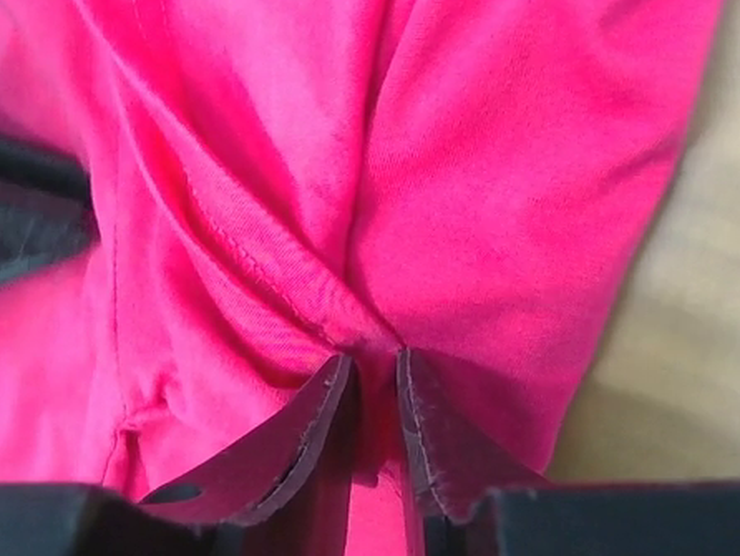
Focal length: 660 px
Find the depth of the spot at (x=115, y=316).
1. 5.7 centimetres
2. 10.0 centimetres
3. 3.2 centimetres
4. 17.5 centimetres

4

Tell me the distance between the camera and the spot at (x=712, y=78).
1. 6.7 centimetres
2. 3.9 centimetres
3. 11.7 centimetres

3

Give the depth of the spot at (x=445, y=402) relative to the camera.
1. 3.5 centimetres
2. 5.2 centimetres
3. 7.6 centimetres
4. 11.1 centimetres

4

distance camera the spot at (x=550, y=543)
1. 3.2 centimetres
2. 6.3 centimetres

1

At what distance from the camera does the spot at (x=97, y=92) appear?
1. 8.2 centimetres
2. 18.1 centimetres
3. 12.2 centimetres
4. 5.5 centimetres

2

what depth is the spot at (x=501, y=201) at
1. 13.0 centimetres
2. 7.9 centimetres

1

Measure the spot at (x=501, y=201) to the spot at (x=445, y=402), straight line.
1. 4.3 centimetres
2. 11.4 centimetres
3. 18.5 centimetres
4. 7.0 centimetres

1

